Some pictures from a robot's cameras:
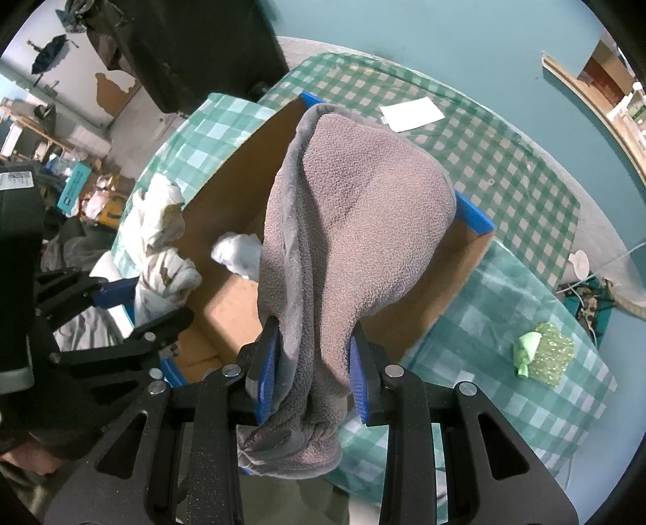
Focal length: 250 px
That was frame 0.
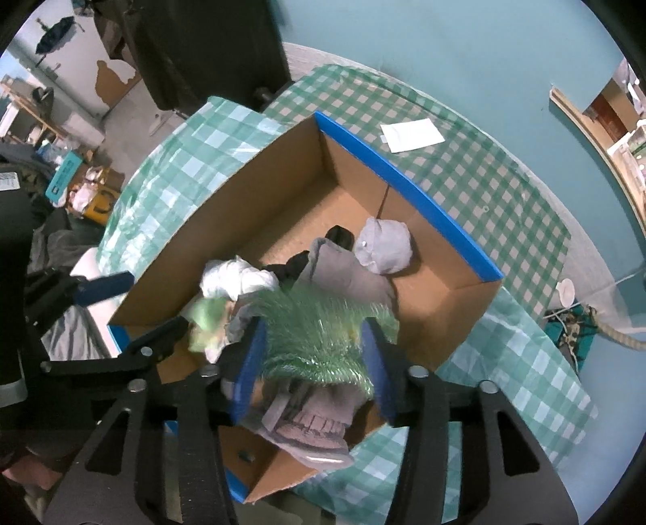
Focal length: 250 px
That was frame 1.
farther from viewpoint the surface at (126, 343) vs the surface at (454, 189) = the surface at (454, 189)
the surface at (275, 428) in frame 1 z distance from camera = 128 millimeters
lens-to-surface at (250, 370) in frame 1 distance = 89 millimeters
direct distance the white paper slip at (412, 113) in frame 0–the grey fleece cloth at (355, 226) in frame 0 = 750 millimeters
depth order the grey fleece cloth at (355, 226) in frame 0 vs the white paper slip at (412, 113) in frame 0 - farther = the white paper slip
